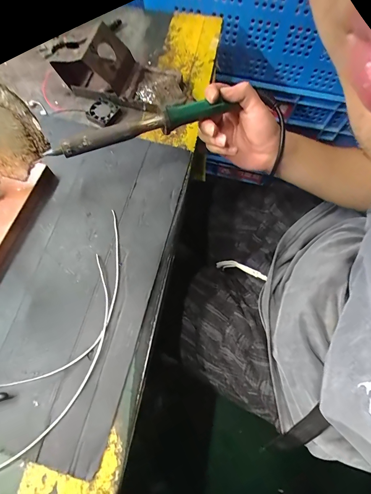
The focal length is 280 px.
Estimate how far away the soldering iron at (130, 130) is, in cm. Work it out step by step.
Opposite edges: (46, 156), (225, 101)
Actual size parallel to the image plane: about 22.0 cm
Size in the image = sqrt((225 - 46)^2 + (156 - 101)^2) = 187 px
Depth = focal length * actual size / size in the image = 280 * 22.0 / 187 = 32.9 cm
